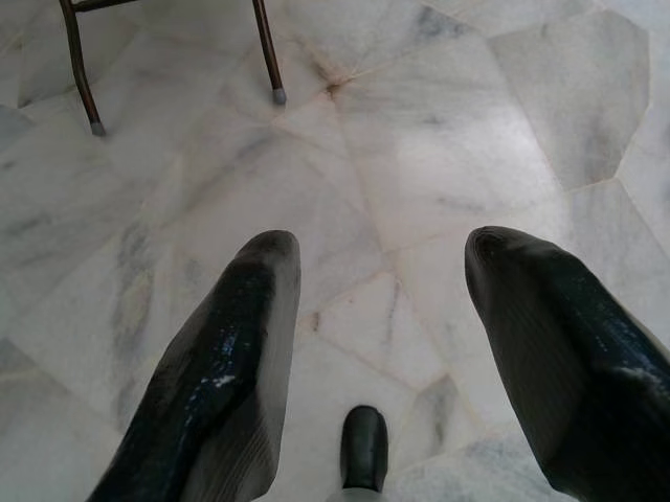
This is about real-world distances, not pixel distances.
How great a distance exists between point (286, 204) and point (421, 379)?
396 millimetres

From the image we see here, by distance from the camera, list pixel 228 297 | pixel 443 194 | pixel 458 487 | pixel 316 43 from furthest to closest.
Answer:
1. pixel 316 43
2. pixel 443 194
3. pixel 458 487
4. pixel 228 297

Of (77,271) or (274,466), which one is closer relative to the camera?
(274,466)

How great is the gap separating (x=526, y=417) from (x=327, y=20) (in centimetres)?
98.3

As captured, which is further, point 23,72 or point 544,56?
point 23,72

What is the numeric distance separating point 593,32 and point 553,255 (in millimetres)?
964

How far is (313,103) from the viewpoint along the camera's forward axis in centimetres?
86.6

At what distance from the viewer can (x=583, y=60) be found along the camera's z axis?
795mm

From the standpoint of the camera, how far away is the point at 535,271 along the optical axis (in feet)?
0.231

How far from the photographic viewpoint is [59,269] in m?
0.871

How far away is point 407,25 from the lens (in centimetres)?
87.6

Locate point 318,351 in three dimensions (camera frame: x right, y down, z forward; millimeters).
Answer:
(-21, 176, 718)

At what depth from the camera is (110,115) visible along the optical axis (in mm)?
941

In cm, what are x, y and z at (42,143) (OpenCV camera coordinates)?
(-64.8, -23.4, 95.7)

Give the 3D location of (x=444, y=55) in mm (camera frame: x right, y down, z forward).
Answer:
(227, -384, 847)

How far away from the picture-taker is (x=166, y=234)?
845 millimetres

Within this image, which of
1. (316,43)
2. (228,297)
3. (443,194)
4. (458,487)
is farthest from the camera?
(316,43)

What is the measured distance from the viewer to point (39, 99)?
99.1cm

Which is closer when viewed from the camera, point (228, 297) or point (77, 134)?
point (228, 297)

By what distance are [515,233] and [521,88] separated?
84.0 centimetres

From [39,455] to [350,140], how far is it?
0.822m

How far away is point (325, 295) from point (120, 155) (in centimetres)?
54.7

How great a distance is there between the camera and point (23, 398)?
0.818 metres
